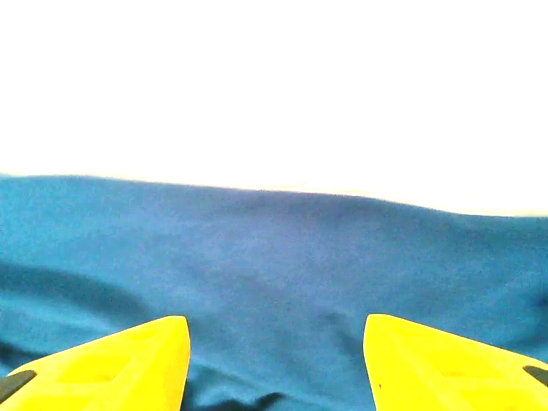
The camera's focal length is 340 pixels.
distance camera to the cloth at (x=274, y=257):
0.150 m.
